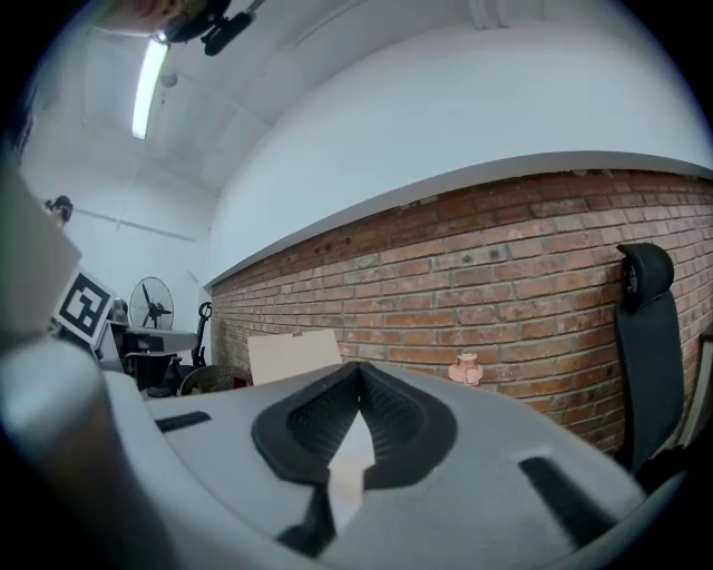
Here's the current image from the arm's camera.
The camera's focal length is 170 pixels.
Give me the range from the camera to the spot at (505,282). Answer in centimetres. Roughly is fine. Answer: 39
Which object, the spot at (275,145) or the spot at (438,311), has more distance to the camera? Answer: spot at (275,145)
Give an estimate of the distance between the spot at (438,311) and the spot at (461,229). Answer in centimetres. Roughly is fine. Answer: 27
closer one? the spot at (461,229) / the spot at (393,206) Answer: spot at (461,229)
